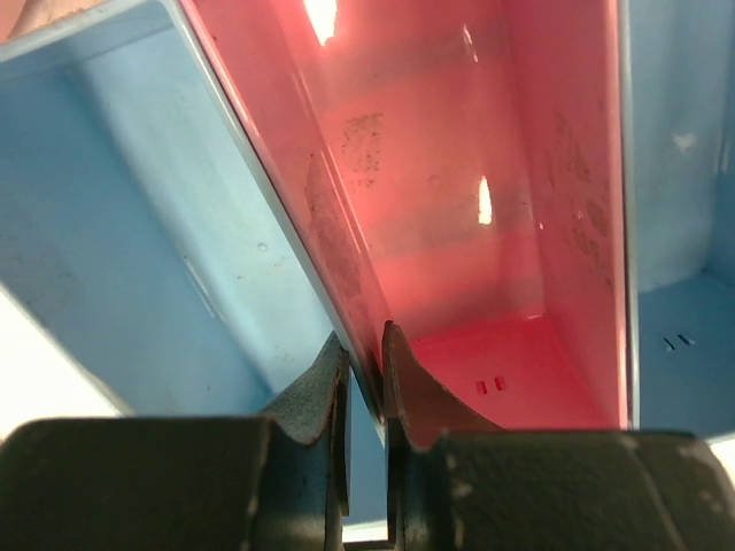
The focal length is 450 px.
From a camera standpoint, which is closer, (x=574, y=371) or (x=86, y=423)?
(x=86, y=423)

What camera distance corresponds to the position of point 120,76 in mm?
154

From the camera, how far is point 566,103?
11.9cm

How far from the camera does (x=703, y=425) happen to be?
0.492 feet

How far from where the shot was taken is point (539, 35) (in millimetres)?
123

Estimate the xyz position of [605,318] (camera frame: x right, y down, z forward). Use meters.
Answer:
(0.067, 0.012, 0.130)

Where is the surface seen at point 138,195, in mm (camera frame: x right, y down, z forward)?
(-94, -32, 178)

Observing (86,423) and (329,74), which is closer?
(86,423)

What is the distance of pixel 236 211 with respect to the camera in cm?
18.4

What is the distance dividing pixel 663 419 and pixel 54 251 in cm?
21.4

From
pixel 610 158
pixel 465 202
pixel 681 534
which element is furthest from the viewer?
pixel 465 202

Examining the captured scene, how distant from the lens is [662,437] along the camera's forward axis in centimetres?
3.4

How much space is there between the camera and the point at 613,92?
9.6 centimetres

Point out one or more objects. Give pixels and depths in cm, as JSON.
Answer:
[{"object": "pink bin", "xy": [459, 207], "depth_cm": 17.8}, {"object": "light blue bin", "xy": [126, 230], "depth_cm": 17.3}]

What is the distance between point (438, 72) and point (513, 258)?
80 mm

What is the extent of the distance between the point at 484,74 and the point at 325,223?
2.98 inches

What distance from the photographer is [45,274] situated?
0.140 meters

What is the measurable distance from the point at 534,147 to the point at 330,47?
0.077 m
